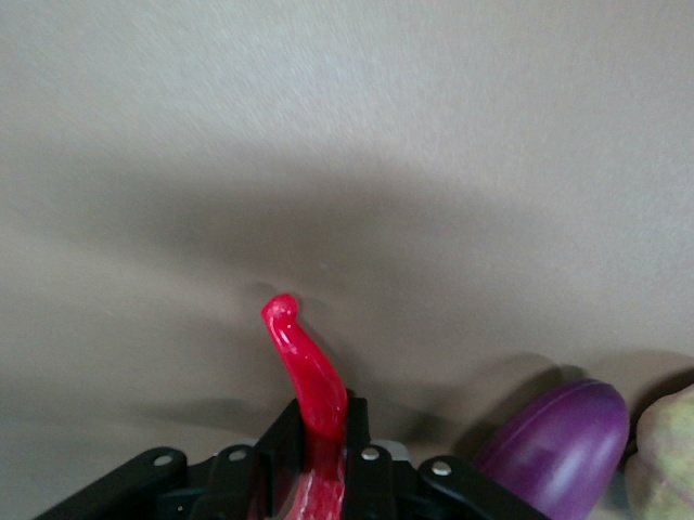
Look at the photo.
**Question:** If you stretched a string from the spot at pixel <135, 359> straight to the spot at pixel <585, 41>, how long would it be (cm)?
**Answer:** roughly 17.9 centimetres

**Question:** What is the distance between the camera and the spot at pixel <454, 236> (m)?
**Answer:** 0.142 metres, roughly.

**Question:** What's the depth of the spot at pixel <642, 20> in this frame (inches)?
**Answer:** Estimated at 5.0 inches.

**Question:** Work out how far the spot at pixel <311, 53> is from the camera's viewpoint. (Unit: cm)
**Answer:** Roughly 12.3 centimetres from the viewpoint.

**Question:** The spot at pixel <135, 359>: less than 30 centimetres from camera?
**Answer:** yes

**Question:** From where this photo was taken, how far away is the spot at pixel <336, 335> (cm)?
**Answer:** The depth is 14.9 centimetres.

